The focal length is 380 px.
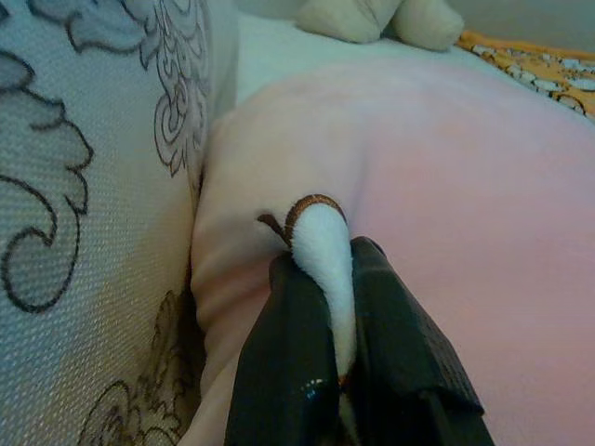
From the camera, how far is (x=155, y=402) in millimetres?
138

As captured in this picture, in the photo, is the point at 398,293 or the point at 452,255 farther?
the point at 452,255

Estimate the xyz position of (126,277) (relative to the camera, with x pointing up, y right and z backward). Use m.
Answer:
(-0.017, -0.053, -0.116)

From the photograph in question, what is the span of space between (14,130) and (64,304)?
41 millimetres

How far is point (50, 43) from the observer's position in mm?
90

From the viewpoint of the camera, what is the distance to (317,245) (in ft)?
0.244

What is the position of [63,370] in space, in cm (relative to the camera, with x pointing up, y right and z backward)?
(-3.6, -5.8, -9.2)

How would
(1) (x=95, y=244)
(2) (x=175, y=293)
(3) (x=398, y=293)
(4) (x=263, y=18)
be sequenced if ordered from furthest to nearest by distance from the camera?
(4) (x=263, y=18) → (2) (x=175, y=293) → (1) (x=95, y=244) → (3) (x=398, y=293)

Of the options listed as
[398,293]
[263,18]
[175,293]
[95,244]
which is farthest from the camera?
[263,18]

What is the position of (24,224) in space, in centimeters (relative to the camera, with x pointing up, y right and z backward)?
(0.0, -5.9, -8.1)

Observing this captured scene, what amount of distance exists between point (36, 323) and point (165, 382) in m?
0.075

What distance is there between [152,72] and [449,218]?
0.393ft

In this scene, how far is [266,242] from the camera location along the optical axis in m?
0.101

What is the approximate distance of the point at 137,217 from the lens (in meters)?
0.121

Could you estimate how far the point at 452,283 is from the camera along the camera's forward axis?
0.115 meters

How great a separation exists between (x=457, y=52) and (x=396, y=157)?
1.038m

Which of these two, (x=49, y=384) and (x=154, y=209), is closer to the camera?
(x=49, y=384)

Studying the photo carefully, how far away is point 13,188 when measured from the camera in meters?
0.079

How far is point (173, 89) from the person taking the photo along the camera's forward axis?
0.495 feet

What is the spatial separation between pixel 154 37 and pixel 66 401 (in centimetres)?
12.1

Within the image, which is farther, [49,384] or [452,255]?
[452,255]

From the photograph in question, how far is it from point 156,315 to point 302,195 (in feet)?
0.252

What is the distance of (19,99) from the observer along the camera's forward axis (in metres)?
0.082
